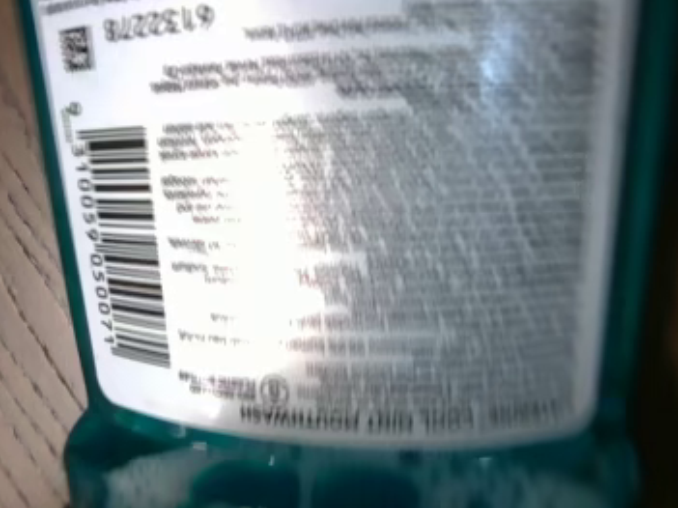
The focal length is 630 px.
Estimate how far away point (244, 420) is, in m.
0.063
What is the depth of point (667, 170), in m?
0.083
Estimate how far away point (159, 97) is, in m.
0.058
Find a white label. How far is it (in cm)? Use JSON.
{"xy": [340, 126], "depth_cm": 5.3}
